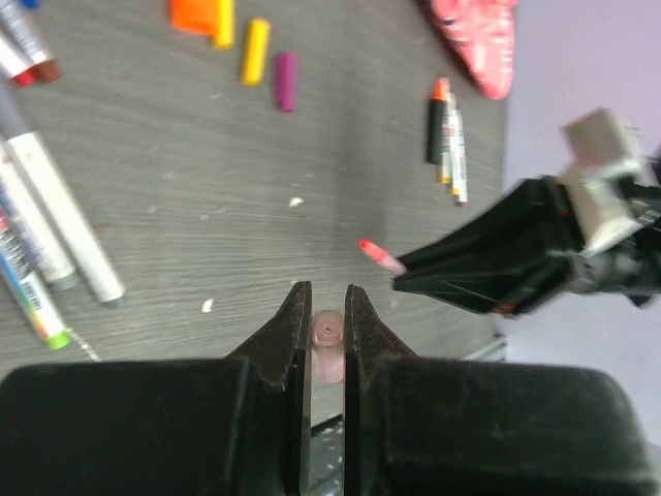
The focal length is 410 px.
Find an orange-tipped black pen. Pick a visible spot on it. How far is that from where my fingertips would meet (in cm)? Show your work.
Where the fingertips would meet: at (325, 296), depth ≈ 14.9 cm
Orange-tipped black pen: at (441, 92), depth ≈ 47.9 cm
Forward = object depth − fingertip depth = 47.9 − 14.9 = 33.0 cm
Right of the fingertips ≈ 13.3 cm
Down from the fingertips ≈ -20.4 cm
Distance = √(forward² + right² + down²) = √(33.0² + 13.3² + (-20.4)²) = 41.0 cm
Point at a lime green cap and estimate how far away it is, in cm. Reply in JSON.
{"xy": [56, 341], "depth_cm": 19.0}
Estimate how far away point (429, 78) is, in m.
0.478
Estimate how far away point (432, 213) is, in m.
0.504
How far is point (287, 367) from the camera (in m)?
0.076
